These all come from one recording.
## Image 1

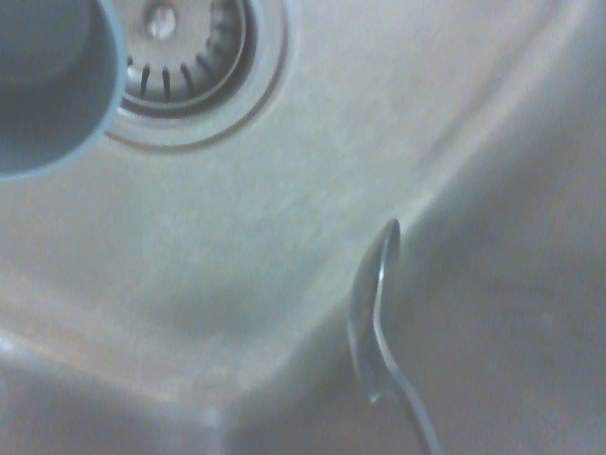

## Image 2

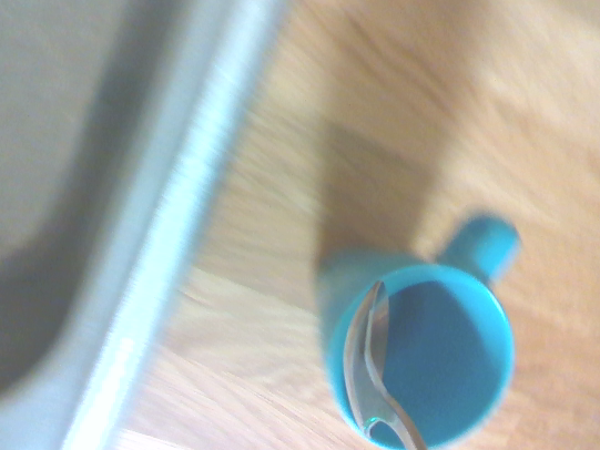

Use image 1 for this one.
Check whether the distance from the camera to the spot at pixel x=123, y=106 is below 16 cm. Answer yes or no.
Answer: No
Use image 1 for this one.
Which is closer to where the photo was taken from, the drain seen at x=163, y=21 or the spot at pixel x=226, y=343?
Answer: Should be the drain seen at x=163, y=21.
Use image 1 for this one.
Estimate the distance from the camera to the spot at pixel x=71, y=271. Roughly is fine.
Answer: Approximately 39 cm.
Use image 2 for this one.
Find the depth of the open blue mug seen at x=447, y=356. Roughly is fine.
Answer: 33 cm, roughly.
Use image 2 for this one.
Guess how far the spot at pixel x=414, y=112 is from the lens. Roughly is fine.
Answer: Around 36 cm.
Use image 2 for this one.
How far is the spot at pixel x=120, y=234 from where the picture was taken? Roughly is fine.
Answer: Estimated at 34 cm.
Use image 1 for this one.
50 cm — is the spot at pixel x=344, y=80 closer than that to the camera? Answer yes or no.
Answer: Yes
